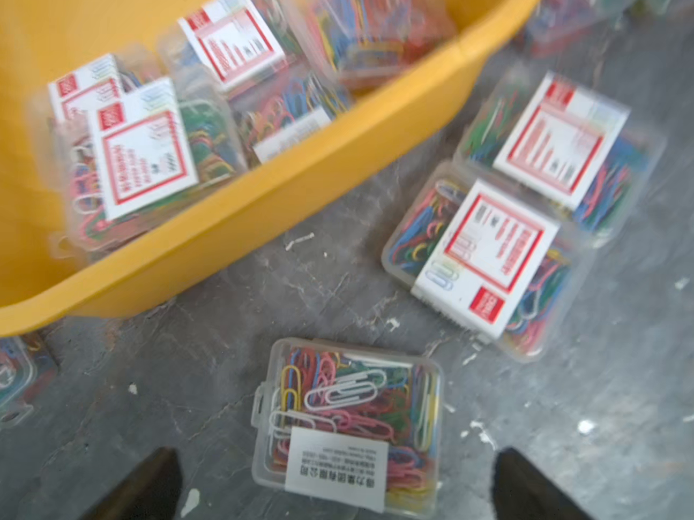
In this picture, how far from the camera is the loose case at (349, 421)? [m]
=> Estimated at 0.134 m.
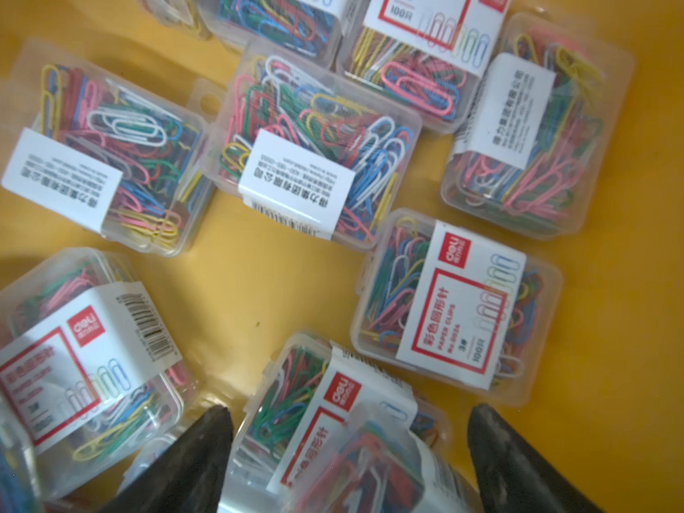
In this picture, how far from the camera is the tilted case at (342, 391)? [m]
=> Estimated at 0.097 m.
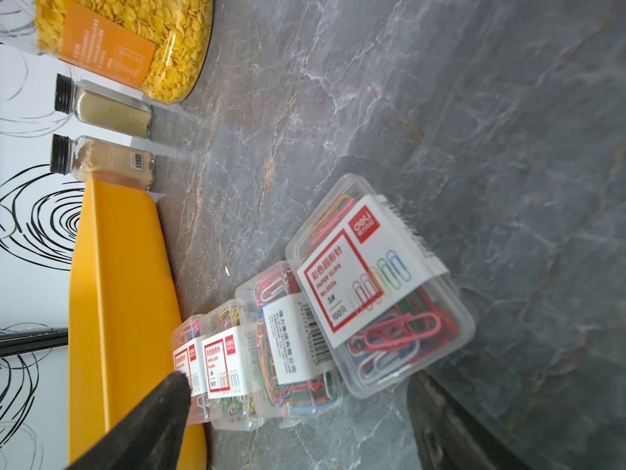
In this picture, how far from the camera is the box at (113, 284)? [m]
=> Estimated at 0.223 m.
